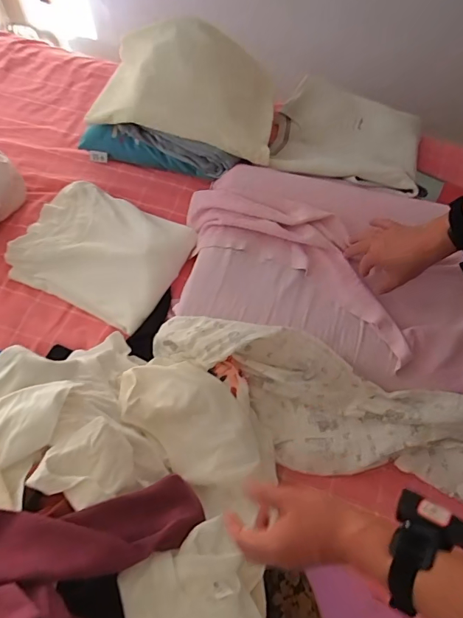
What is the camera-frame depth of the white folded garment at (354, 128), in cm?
92.2
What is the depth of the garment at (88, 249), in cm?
84.4
